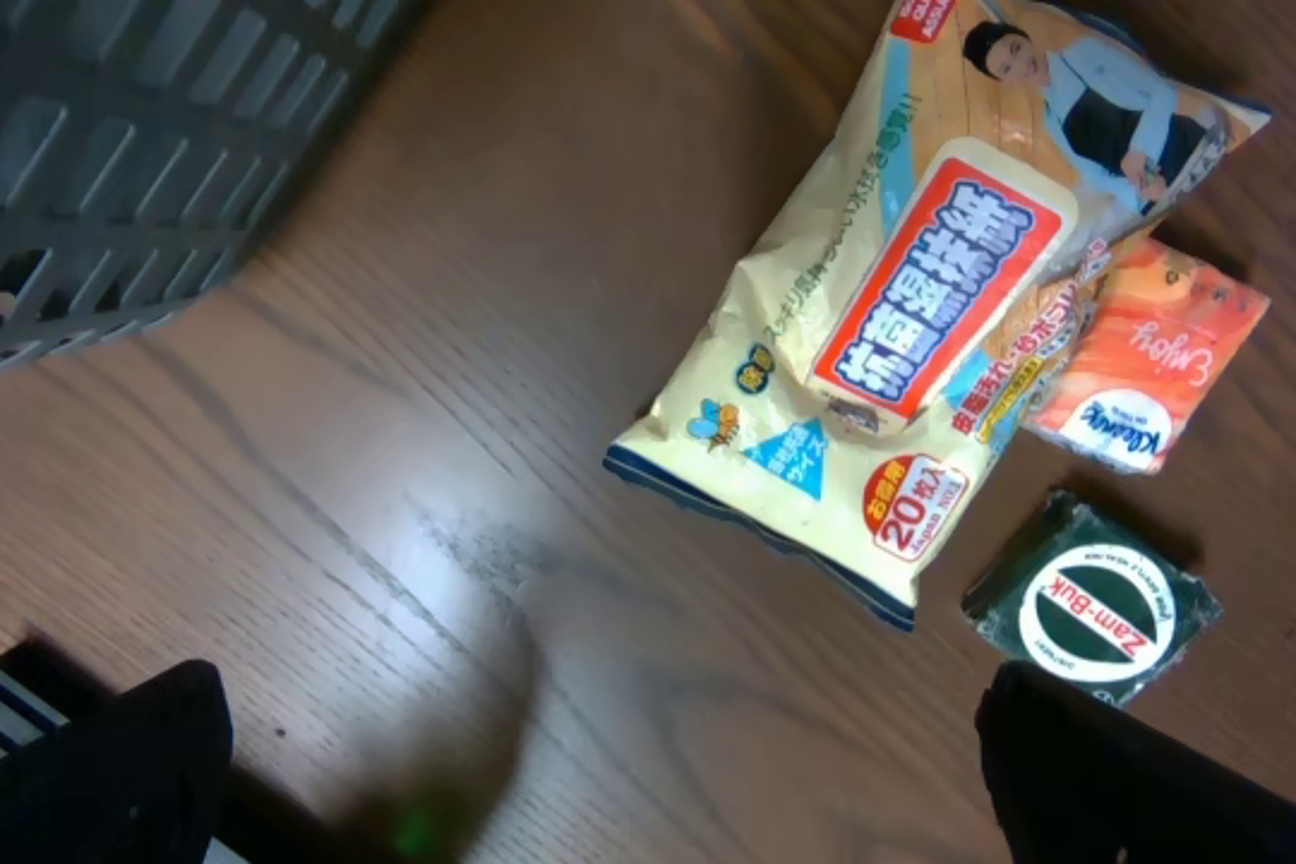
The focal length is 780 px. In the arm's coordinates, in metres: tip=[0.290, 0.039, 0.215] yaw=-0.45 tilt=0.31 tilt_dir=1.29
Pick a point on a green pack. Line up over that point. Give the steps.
Green pack: pixel (1083, 603)
Where the gripper would land: (621, 446)
Gap right in the picture ≈ 0.174 m
Gap up in the picture ≈ -0.056 m
Picture right, in the arm's axes = (cos(yaw), sin(yaw)) = (cos(-0.45), sin(-0.45)) = (0.900, -0.435)
Picture up, in the arm's axes = (-sin(yaw), cos(yaw)) = (0.435, 0.900)
Move = gap right * picture right + gap up * picture up = 0.174 * (0.900, -0.435) + (-0.056) * (0.435, 0.900) = (0.132, -0.126) m
Goal = tip + move = (0.290, 0.039) + (0.132, -0.126) = (0.422, -0.087) m
Distance to move = sqrt(0.132^2 + (-0.126)^2) = 0.182 m
Lined up before the move (within 0.02 m)? 0.182 >= 0.02, so no
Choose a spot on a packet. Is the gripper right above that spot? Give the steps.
Packet: pixel (1179, 313)
Where the gripper would land: (621, 446)
Gap right in the picture ≈ 0.191 m
Gap up in the picture ≈ 0.051 m
Picture right, in the arm's axes = (cos(yaw), sin(yaw)) = (cos(-0.45), sin(-0.45)) = (0.900, -0.435)
Picture up, in the arm's axes = (-sin(yaw), cos(yaw)) = (0.435, 0.900)
Move = gap right * picture right + gap up * picture up = 0.191 * (0.900, -0.435) + 0.051 * (0.435, 0.900) = (0.194, -0.037) m
Goal = tip + move = (0.290, 0.039) + (0.194, -0.037) = (0.484, 0.002) m
Distance to move = sqrt(0.194^2 + (-0.037)^2) = 0.197 m
Lined up (within 0.02 m)? 0.197 >= 0.02, so no
